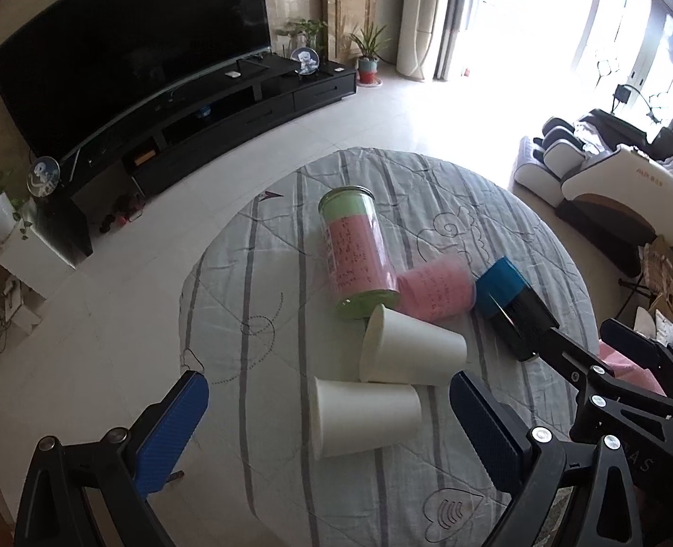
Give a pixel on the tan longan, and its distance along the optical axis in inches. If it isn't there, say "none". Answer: none
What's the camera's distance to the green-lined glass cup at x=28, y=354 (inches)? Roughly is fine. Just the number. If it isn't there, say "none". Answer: none
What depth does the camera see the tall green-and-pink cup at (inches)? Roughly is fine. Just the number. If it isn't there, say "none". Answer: 11
